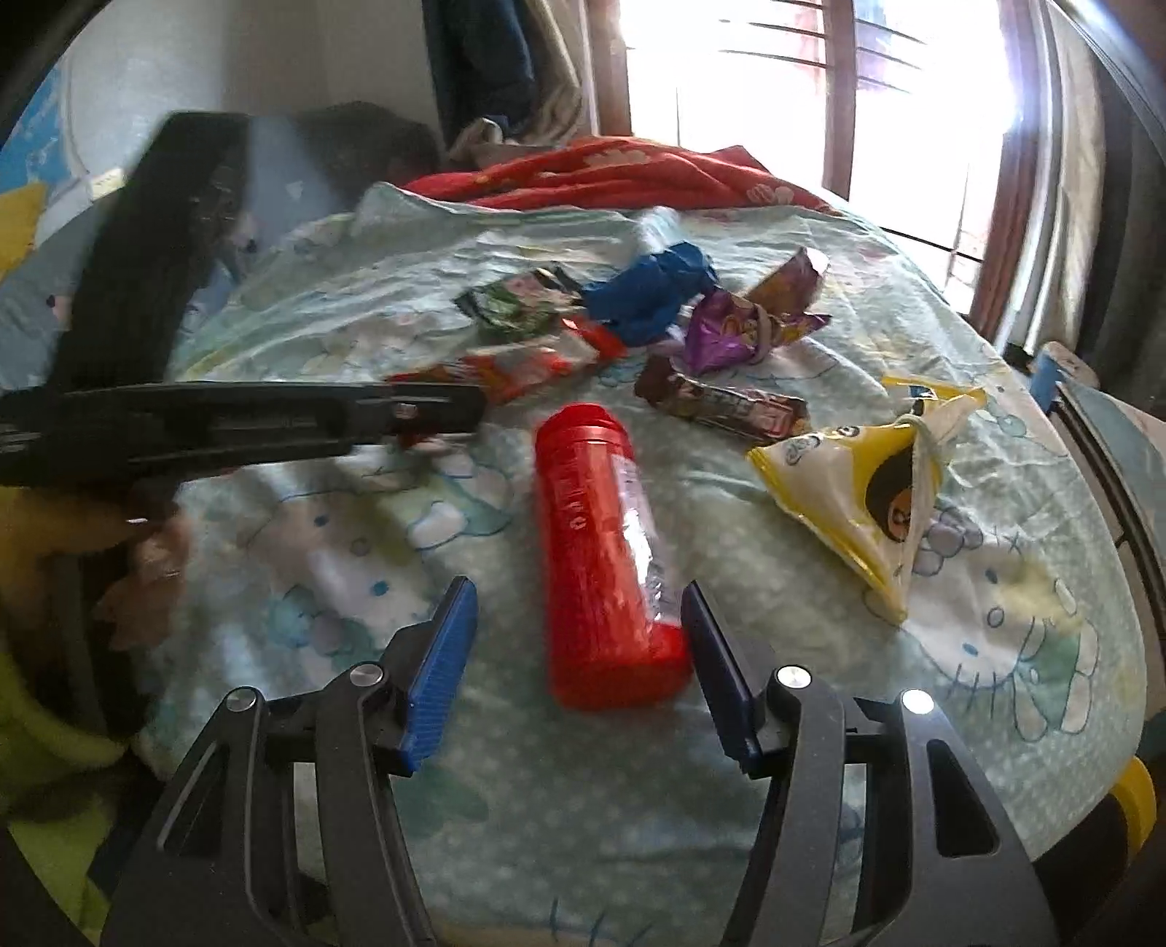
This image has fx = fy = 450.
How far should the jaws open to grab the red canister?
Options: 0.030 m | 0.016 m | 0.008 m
0.030 m
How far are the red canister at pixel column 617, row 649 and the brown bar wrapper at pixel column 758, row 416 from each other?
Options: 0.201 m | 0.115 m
0.115 m
